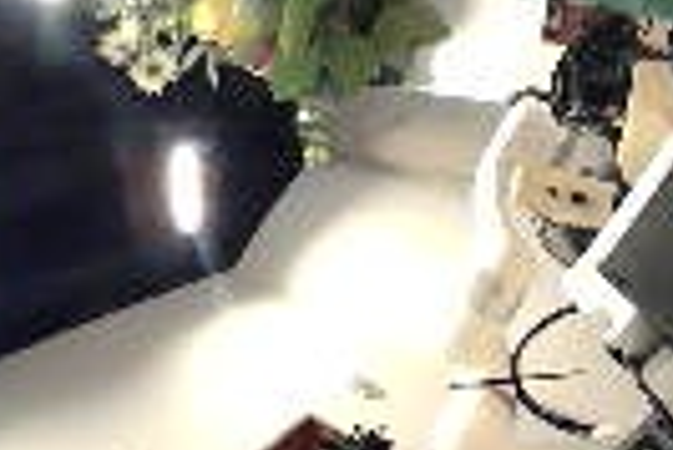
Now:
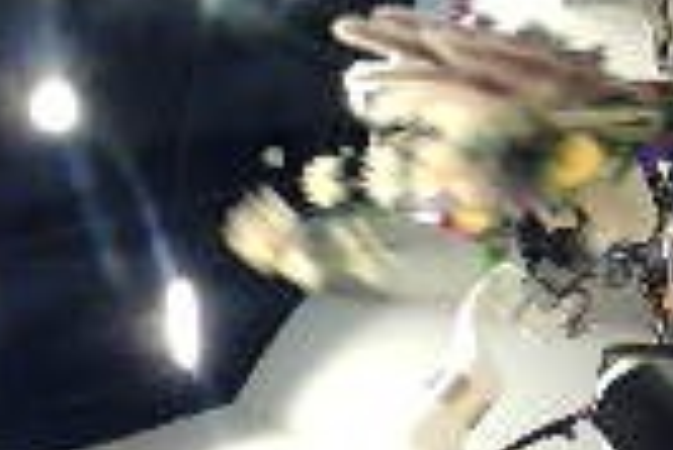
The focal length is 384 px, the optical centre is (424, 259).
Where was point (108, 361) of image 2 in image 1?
[107, 233]
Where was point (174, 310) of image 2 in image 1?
[172, 179]
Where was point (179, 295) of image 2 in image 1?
[177, 164]
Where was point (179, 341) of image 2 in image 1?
[178, 208]
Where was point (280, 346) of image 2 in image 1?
[276, 219]
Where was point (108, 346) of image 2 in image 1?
[106, 218]
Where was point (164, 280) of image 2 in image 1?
[161, 149]
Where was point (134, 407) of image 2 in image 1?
[134, 278]
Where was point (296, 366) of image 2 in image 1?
[296, 234]
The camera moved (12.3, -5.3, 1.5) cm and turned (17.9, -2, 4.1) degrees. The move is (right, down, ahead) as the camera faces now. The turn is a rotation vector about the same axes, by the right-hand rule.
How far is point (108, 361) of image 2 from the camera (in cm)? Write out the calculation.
Match in image 1: (107, 233)
Lens distortion: too large to triangulate
Depth ≈ 212.9 cm
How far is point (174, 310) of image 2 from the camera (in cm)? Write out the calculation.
Match in image 1: (172, 179)
Lens distortion: too large to triangulate
Depth ≈ 248.5 cm
